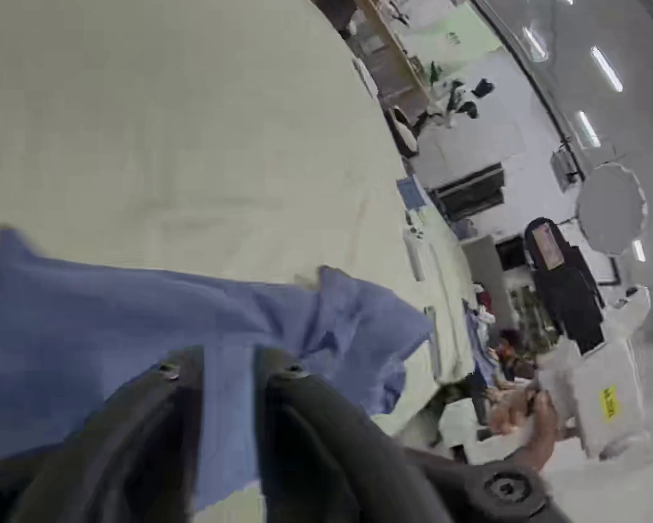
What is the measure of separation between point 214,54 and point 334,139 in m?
0.29

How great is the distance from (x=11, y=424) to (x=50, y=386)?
2.7 centimetres

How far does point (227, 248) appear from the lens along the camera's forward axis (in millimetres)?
260

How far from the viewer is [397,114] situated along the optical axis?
13.556 feet

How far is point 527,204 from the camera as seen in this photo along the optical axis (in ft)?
26.63

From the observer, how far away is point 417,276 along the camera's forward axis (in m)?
0.81

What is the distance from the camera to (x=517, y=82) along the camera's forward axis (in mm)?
7524

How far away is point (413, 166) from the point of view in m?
4.95

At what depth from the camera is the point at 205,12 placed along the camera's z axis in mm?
330

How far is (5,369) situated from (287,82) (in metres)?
0.50

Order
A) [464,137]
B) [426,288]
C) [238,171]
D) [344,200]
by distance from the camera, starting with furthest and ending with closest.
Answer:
[464,137], [426,288], [344,200], [238,171]

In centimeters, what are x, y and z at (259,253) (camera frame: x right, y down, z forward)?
(-5.6, -0.6, 29.6)

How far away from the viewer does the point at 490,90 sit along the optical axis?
3715 millimetres

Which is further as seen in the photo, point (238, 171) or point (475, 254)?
point (475, 254)

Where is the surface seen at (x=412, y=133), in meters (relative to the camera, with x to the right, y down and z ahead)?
(1.134, -1.534, 4.266)

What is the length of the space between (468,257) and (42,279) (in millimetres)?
3965

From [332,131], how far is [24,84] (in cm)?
51.0

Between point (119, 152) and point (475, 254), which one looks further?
point (475, 254)

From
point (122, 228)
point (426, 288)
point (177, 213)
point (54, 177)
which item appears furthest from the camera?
point (426, 288)

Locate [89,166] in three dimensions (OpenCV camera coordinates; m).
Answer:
(-0.133, -0.051, 0.164)

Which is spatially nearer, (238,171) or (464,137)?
(238,171)

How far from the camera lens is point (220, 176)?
274 mm

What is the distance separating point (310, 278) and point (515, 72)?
9.74 metres
